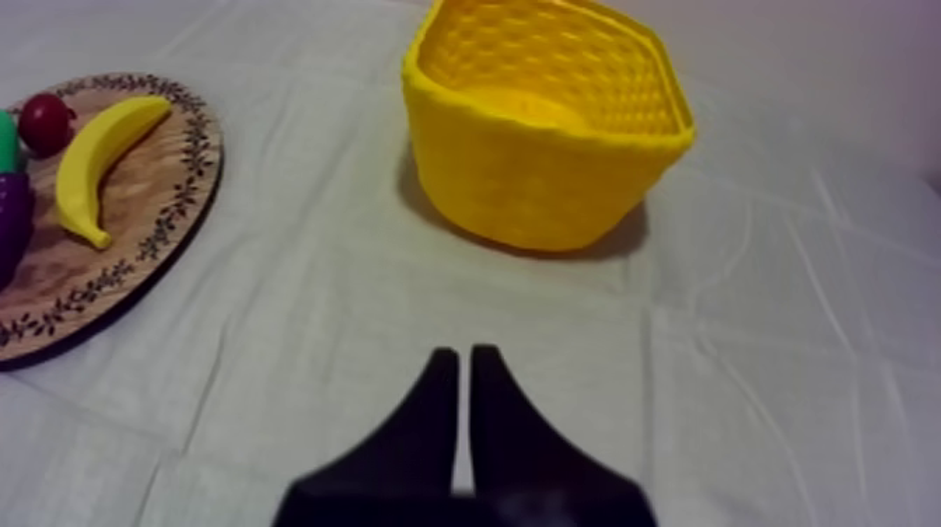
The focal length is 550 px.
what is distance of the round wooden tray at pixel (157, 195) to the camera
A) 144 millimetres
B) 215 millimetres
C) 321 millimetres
C)
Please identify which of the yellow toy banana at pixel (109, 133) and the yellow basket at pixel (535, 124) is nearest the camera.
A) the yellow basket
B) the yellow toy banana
A)
